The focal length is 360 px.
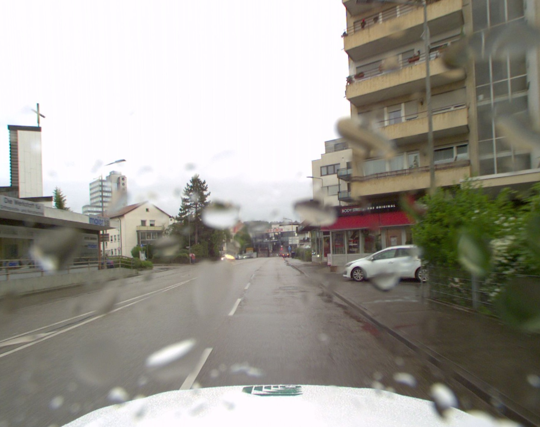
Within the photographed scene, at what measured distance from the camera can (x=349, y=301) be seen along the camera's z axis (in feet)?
32.2

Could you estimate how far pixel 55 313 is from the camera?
948cm

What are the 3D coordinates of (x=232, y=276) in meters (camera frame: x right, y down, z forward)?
(-2.33, 3.81, 21.98)

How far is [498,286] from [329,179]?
45109 millimetres

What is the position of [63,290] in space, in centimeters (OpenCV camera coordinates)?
(-1120, 414, 1924)

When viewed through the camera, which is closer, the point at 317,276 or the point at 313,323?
the point at 313,323

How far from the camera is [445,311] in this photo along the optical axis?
7506 millimetres

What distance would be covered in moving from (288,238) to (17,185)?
4870 cm

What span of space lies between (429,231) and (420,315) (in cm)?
226

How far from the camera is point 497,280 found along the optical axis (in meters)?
6.89

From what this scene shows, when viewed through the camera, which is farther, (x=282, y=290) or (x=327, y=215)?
(x=327, y=215)

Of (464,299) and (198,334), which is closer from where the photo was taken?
(198,334)

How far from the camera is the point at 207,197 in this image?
70.9 metres

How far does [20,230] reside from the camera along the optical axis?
18871mm

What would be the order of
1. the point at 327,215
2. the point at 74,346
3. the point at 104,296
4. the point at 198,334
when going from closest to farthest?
the point at 74,346, the point at 198,334, the point at 104,296, the point at 327,215

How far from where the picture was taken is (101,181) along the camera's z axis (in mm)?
28274

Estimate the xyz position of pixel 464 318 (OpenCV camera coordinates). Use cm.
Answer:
(402, 216, 741)

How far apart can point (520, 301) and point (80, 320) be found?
352 inches

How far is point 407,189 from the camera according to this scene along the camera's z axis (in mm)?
19184

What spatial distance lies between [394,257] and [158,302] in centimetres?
954

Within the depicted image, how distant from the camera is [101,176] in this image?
28.4 metres

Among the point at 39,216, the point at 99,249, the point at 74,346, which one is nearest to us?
the point at 74,346

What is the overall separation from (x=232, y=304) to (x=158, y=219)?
210 ft
